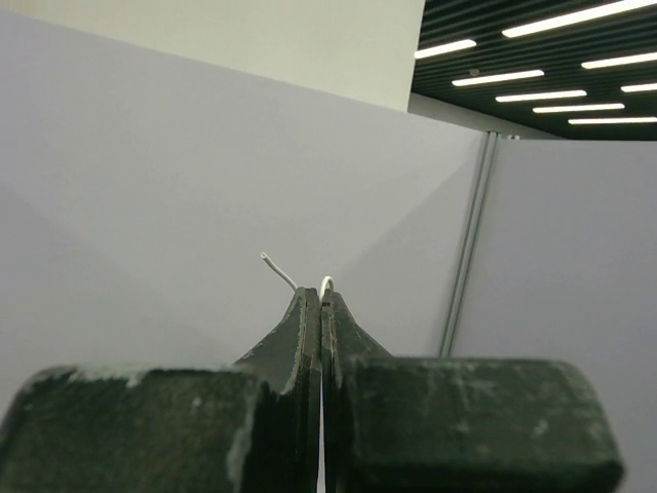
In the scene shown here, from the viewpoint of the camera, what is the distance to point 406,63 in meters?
0.950

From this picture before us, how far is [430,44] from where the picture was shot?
2.938m

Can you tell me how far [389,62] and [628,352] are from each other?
29.95 inches

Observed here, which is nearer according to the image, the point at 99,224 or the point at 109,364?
the point at 99,224

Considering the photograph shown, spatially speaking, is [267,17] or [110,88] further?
[267,17]

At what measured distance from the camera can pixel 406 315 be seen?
963 millimetres

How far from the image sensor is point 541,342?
842mm

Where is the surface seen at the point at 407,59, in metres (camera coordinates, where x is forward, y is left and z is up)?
(0.948, -0.183, 0.448)

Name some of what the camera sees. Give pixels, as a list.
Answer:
- white cable [275,267]

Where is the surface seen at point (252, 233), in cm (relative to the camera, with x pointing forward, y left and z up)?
(73.4, 14.1, 2.7)

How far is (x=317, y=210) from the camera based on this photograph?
2.564ft

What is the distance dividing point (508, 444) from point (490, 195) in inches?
39.48

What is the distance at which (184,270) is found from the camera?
27.44 inches

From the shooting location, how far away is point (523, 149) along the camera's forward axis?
0.873 metres

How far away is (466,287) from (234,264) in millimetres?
598

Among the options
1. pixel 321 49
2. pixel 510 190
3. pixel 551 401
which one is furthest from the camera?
pixel 510 190

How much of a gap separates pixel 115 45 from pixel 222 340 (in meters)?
0.513

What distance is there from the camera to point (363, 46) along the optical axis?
89.0 centimetres
